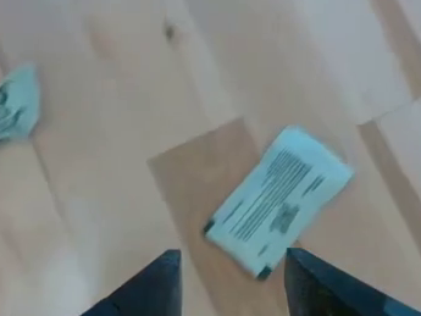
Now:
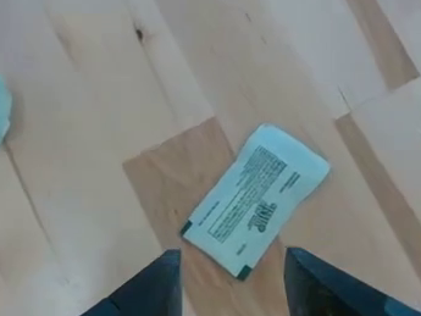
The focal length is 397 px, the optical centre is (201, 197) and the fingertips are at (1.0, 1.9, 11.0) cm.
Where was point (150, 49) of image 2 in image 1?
[179, 49]
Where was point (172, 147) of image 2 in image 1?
[198, 146]
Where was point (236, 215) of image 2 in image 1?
[259, 215]
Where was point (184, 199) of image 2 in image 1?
[209, 198]
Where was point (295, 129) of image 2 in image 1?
[320, 134]
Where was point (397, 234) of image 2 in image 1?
[415, 239]
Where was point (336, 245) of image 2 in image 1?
[355, 249]
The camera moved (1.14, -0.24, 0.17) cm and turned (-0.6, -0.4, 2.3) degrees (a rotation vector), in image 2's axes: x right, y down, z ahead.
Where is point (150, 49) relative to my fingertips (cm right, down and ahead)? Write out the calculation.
In image 1: (179, 49)
Lens distortion: small
Without the rotation = (179, 49) rotated by (0.6, 0.4, -2.3) degrees = (176, 45)
Shift in x = 176 - 150 = 26 px
Pixels from centre = 176 - 201 = -25 px
Depth = (focal length * move right - pixels from centre * move ahead) / shift = (397 * 1.14 - (-25) * 0.17) / 26 = (452.58 - (-4.25)) / 26 = 456.83 / 26 = 17.6 cm
Right of the camera = (x - centre x) * depth / focal length = (150 - 201) * 17.6 / 397 = -2.3 cm
Down from the camera = (y - centre y) * depth / focal length = (49 - 197) * 17.6 / 397 = -6.6 cm
Offset = (right, down, depth) - fingertips = (-2.3, -6.6, 17.6) - (1.0, 1.9, 11.0) = (-3.3, -8.5, 6.6) cm
If I closed now, would that point be between the fingertips? no
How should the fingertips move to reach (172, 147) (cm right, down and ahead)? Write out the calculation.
In image 1: (198, 146)
Lens distortion: small
Without the rotation = (198, 146) rotated by (0.6, 0.4, -2.3) degrees = (199, 142)
Shift in x = 199 - 172 = 27 px
Pixels from centre = 199 - 201 = -2 px
Depth = (focal length * move right - pixels from centre * move ahead) / shift = (397 * 1.14 - (-2) * 0.17) / 27 = (452.58 - (-0.34)) / 27 = 452.92 / 27 = 16.8 cm
Right of the camera = (x - centre x) * depth / focal length = (172 - 201) * 16.8 / 397 = -1.2 cm
Down from the camera = (y - centre y) * depth / focal length = (147 - 197) * 16.8 / 397 = -2.1 cm
Offset = (right, down, depth) - fingertips = (-1.2, -2.1, 16.8) - (1.0, 1.9, 11.0) = (-2.2, -4.0, 5.8) cm
If I closed now, would that point be between the fingertips? no
